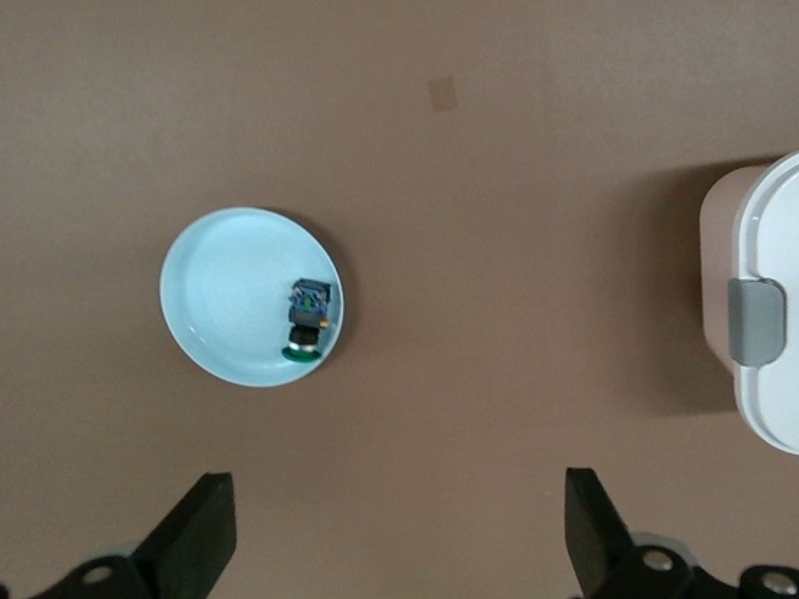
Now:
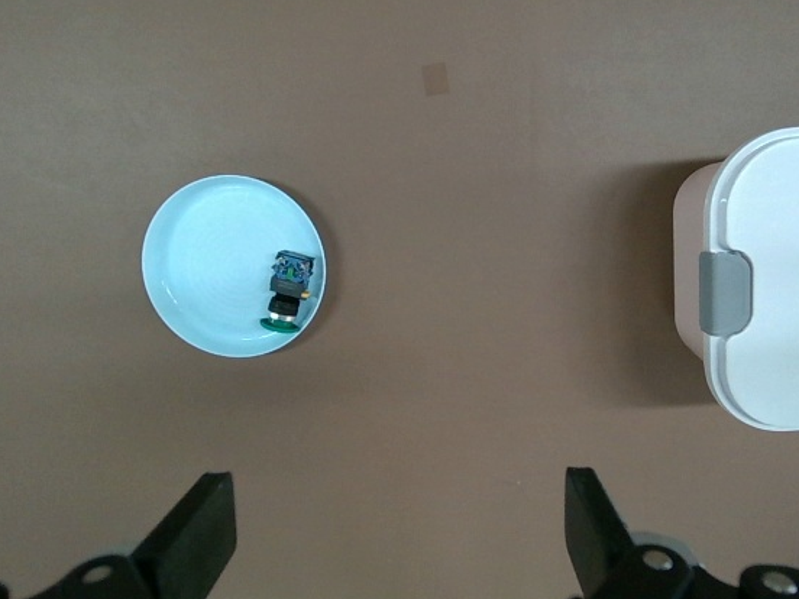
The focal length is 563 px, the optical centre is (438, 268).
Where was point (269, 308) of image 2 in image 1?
[290, 339]
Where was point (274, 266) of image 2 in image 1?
[291, 298]
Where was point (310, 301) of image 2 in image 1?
[329, 328]
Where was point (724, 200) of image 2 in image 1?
[754, 224]
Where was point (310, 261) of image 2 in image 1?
[326, 289]
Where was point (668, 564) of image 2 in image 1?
on the gripper
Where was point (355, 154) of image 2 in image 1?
[365, 177]
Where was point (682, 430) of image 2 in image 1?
[713, 436]
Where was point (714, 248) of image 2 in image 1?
[744, 275]
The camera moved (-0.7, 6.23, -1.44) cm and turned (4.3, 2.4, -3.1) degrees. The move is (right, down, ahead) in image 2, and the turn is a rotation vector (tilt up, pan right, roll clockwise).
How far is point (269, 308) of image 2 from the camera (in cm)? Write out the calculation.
Same point in image 1: (290, 339)
Lens distortion: small
Corrected for the turn = (290, 339) rotated by (-4.3, -2.4, 3.1) degrees = (258, 375)
Parallax in y = 375 - 308 = 67 px
Pixels from centre = 375 - 268 = 107 px
Depth = (focal length · move down - pixels from centre · move ahead) / parallax = (563 · 6.23 - 107 · (-1.44)) / 67 = (3507.49 - (-154.08)) / 67 = 3661.57 / 67 = 54.7 cm
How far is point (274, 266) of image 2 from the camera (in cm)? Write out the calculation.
Same point in image 1: (291, 298)
Lens distortion: small
Corrected for the turn = (291, 298) rotated by (-4.3, -2.4, 3.1) degrees = (262, 332)
Parallax in y = 332 - 266 = 66 px
Pixels from centre = 332 - 268 = 64 px
Depth = (focal length · move down - pixels from centre · move ahead) / parallax = (563 · 6.23 - 64 · (-1.44)) / 66 = (3507.49 - (-92.16)) / 66 = 3599.65 / 66 = 54.5 cm
